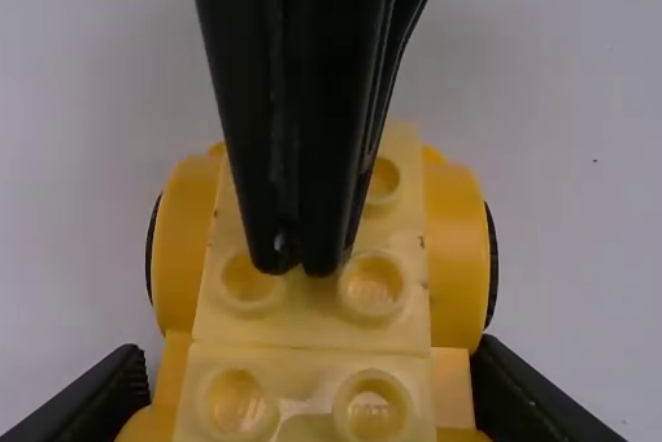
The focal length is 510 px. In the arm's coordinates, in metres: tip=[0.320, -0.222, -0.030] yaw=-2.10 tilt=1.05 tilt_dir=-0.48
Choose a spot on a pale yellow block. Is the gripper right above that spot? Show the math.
Pale yellow block: pixel (257, 427)
Going straight down, the gripper lands at: (304, 369)
Offset right in the picture: about -0.002 m
Offset up in the picture: about -0.014 m
Picture right, in the arm's axes = (cos(yaw), sin(yaw)) = (cos(-2.10), sin(-2.10)) = (-0.505, -0.863)
Picture up, in the arm's axes = (-sin(yaw), cos(yaw)) = (0.863, -0.505)
Move = offset right * picture right + offset up * picture up = -0.002 * (-0.505, -0.863) + (-0.014) * (0.863, -0.505) = (-0.011, 0.009) m
Goal = tip + move = (0.320, -0.222) + (-0.011, 0.009) = (0.309, -0.213) m
Distance to move = sqrt((-0.011)^2 + 0.009^2) = 0.014 m
Lined up (within 0.02 m)? 0.014 < 0.02, so yes
